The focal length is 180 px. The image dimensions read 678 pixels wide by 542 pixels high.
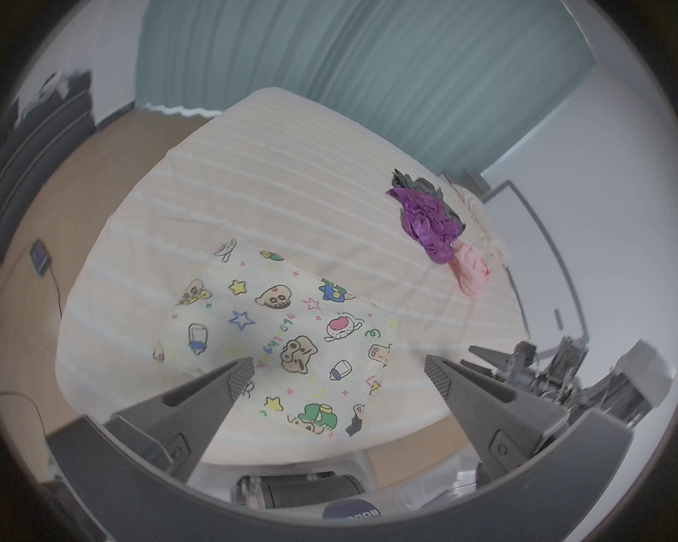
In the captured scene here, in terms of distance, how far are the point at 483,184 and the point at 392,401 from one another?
208.1 centimetres

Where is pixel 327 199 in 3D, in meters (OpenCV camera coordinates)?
(-0.026, -0.178, 0.436)

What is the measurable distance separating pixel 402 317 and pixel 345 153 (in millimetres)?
610

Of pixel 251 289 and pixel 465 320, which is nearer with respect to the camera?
pixel 251 289

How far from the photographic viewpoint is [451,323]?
1.501ft

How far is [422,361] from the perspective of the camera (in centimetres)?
34.5

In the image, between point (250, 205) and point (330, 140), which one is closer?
point (250, 205)

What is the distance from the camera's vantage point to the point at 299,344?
0.697 feet

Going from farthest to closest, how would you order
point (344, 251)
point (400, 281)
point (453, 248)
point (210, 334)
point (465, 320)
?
1. point (453, 248)
2. point (465, 320)
3. point (400, 281)
4. point (344, 251)
5. point (210, 334)

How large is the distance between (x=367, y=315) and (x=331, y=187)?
36.0 centimetres

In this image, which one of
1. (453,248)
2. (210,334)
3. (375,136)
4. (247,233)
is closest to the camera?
(210,334)

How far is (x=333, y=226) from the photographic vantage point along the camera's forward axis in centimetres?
40.1

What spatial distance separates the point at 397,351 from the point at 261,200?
1.323ft

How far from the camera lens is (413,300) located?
1.369ft

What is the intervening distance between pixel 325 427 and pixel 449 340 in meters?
0.390

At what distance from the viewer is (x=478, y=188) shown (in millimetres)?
1445

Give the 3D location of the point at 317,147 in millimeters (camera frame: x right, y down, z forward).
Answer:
(-68, -423, 551)

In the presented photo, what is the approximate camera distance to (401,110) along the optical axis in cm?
106.2

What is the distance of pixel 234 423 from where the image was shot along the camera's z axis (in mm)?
162

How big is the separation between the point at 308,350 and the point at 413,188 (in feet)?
2.383

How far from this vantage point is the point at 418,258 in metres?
0.514

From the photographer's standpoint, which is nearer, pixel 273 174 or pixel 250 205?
pixel 250 205

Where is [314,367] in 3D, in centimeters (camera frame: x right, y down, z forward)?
(-2.9, 11.9, 21.0)
